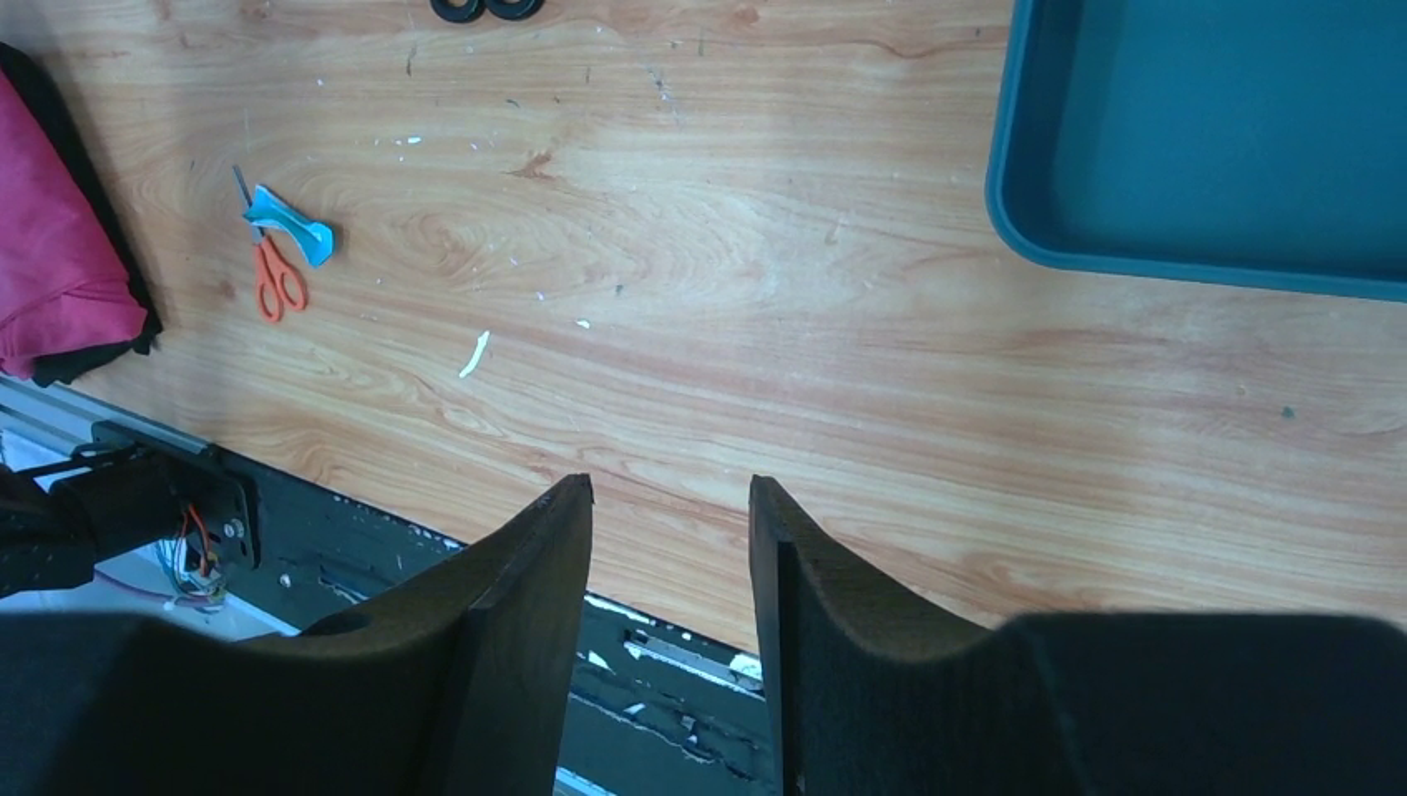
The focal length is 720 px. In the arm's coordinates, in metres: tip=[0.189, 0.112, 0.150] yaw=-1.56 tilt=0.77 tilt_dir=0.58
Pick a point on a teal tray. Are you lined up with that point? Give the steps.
Teal tray: pixel (1195, 133)
Going straight down, the gripper lands at: (852, 371)
Error right in the image: about 0.097 m
Error up in the image: about 0.079 m
Image right, in the arm's axes = (cos(yaw), sin(yaw)) = (cos(-1.56), sin(-1.56)) = (0.011, -1.000)
Image up, in the arm's axes = (-sin(yaw), cos(yaw)) = (1.000, 0.011)
Move = error right * image right + error up * image up = 0.097 * (0.011, -1.000) + 0.079 * (1.000, 0.011) = (0.080, -0.096) m
New position = tip + move = (0.189, 0.112) + (0.080, -0.096) = (0.269, 0.016) m
Distance to move = sqrt(0.080^2 + (-0.096)^2) = 0.125 m
Lined up (within 0.02 m)? 0.125 >= 0.02, so no
